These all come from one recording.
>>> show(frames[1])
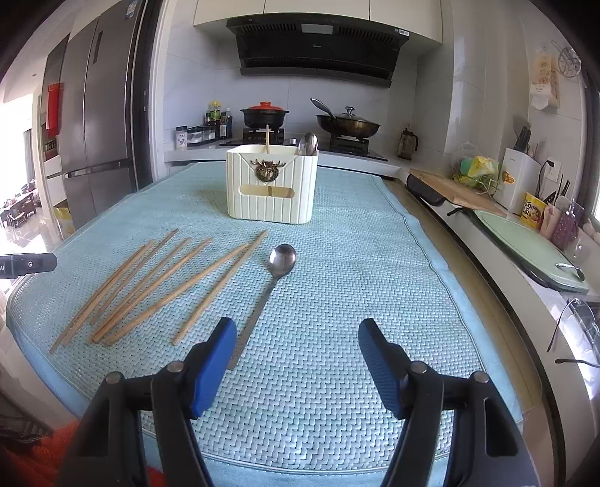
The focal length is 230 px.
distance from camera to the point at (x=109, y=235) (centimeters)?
34.2
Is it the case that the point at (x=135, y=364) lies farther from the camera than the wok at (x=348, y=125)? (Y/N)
N
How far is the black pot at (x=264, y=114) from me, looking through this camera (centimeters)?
94.9
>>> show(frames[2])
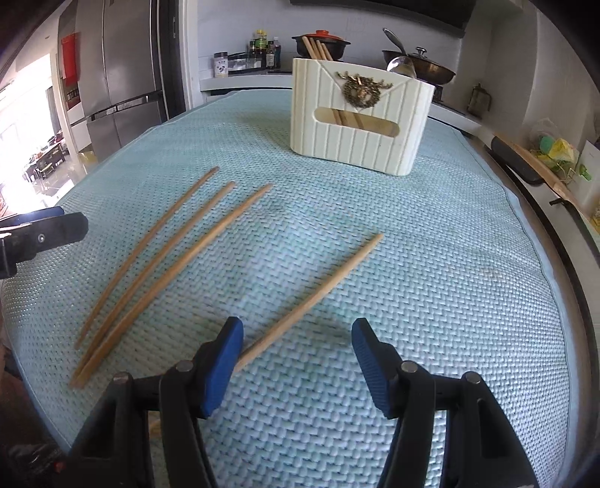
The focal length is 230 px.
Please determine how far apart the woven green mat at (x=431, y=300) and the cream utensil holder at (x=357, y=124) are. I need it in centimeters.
19.6
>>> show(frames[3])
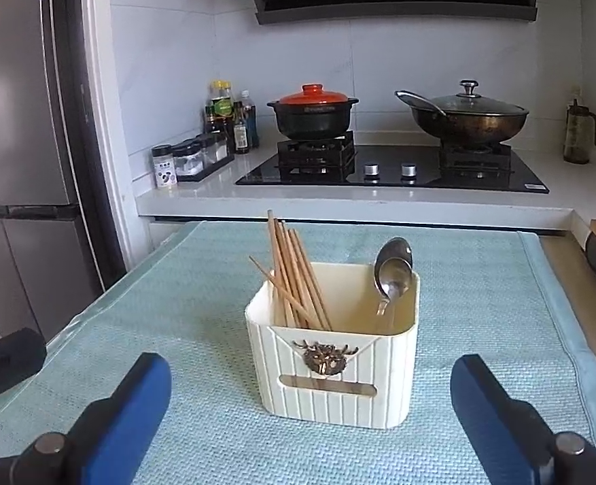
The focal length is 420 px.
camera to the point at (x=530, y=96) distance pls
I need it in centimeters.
114.3
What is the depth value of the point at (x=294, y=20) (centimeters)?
120.2
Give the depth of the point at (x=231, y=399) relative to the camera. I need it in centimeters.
45.6
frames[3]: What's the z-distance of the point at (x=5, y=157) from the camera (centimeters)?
104.9
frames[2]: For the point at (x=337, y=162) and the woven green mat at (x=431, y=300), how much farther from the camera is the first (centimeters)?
12.1
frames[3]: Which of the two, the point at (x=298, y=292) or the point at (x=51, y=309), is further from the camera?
point at (x=51, y=309)
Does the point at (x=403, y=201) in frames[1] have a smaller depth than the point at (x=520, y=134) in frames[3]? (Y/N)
Y
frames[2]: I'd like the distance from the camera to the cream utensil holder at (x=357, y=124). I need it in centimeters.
21.7
